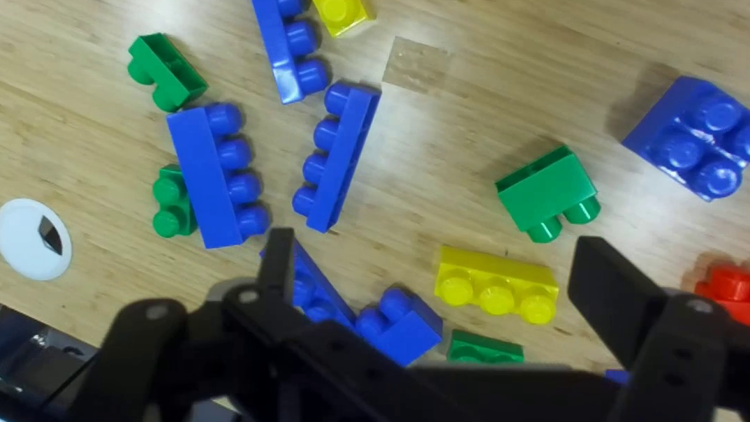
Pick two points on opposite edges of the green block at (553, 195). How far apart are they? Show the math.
Actual span ≈ 6.3 cm
Edges: (513, 218), (588, 176)
Apparent span = √((588 - 513)² + (218 - 176)²) = 86 px
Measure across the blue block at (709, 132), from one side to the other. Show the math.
Actual span ≈ 6.7 cm
Edges: (677, 180), (733, 97)
Apparent span = √((733 - 677)² + (180 - 97)²) = 100 px
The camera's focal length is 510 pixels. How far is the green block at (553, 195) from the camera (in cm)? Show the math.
Depth = focal length · actual span / apparent span = 510 · 6.3 / 86 = 37.4 cm
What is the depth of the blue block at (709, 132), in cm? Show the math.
Depth = focal length · actual span / apparent span = 510 · 6.7 / 100 = 34.2 cm
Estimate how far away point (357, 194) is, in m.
0.469
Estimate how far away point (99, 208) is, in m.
0.533
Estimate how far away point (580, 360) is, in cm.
47.8
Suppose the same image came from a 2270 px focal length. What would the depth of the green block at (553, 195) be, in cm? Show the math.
Depth = focal length · actual span / apparent span = 2270 · 6.3 / 86 = 166.3 cm
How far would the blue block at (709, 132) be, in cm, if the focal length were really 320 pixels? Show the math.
Depth = focal length · actual span / apparent span = 320 · 6.7 / 100 = 21.4 cm
